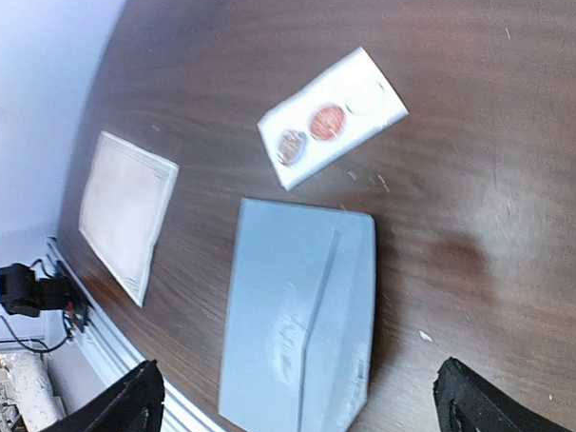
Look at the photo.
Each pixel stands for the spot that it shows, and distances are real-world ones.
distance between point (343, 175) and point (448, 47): 127mm
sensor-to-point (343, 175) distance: 234mm
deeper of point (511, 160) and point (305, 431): point (305, 431)
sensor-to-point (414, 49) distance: 208mm
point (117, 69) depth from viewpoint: 494mm
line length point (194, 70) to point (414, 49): 258mm
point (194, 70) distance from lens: 351mm
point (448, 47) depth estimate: 194mm
